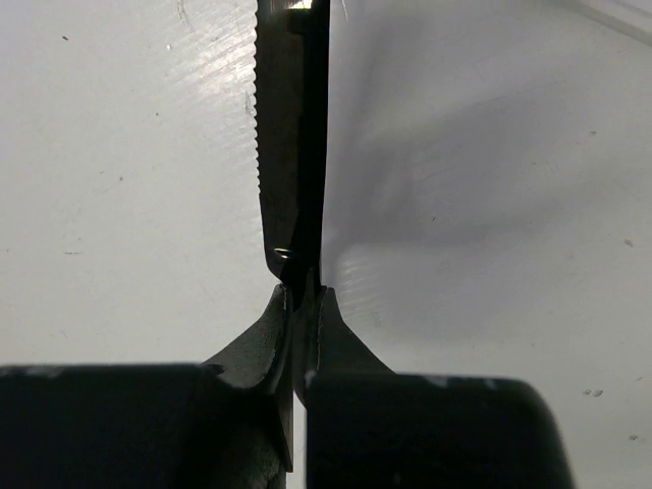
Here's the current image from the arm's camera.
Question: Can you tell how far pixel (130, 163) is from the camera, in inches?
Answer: about 6.7 in

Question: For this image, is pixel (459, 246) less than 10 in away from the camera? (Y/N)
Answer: Y

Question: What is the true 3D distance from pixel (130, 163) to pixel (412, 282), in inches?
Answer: about 5.3 in

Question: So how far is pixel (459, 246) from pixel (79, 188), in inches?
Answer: about 6.7 in

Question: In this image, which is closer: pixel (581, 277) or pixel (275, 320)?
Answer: pixel (275, 320)

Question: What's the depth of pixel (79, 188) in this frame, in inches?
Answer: about 7.0 in

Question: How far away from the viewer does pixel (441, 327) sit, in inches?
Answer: about 7.5 in

